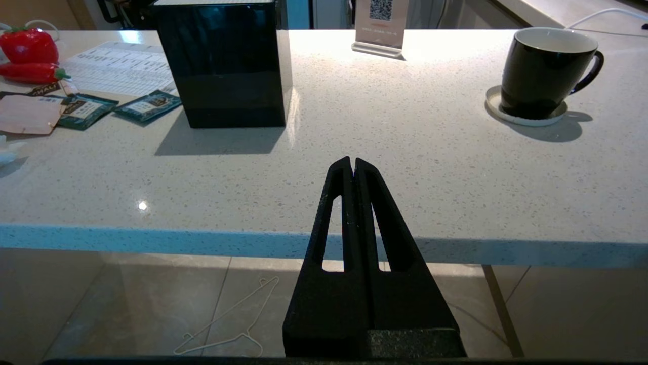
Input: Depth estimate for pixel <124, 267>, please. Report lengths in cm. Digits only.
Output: 135.8
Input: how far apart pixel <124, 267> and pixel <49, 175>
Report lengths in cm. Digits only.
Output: 114.5
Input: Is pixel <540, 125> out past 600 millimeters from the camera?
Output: no
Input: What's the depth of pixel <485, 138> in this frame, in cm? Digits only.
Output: 42.7
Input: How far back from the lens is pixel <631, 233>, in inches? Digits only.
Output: 12.2
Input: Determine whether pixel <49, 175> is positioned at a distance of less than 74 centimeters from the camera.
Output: yes
